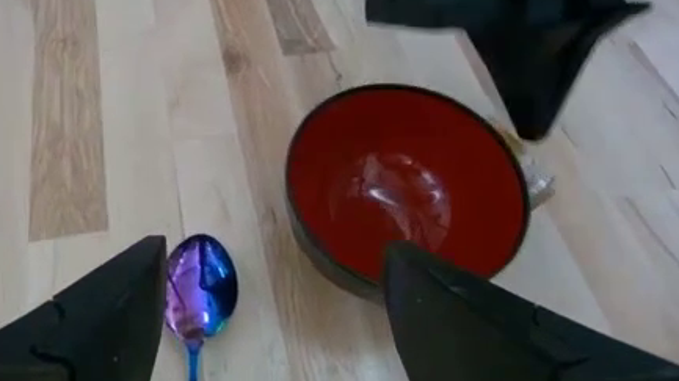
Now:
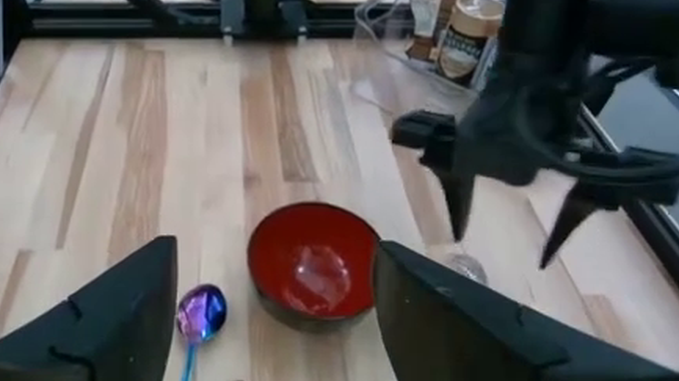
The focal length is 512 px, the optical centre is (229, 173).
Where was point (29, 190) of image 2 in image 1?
out of view
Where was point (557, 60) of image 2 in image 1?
moved
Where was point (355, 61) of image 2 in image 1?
out of view
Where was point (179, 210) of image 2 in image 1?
[133, 123]
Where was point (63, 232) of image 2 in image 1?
out of view
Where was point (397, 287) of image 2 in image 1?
on the gripper
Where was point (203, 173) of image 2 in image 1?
[160, 57]
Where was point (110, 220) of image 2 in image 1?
[26, 152]
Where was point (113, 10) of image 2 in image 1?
out of view
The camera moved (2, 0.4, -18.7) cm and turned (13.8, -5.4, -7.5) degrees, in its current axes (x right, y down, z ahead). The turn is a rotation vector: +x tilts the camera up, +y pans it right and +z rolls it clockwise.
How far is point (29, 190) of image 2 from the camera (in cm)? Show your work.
Match in image 1: out of view, so can't triangulate
Depth by eye ≈ 54.6 cm
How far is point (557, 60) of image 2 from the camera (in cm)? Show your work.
Match in image 1: it moved, so can't triangulate
Depth by eye ≈ 31.9 cm
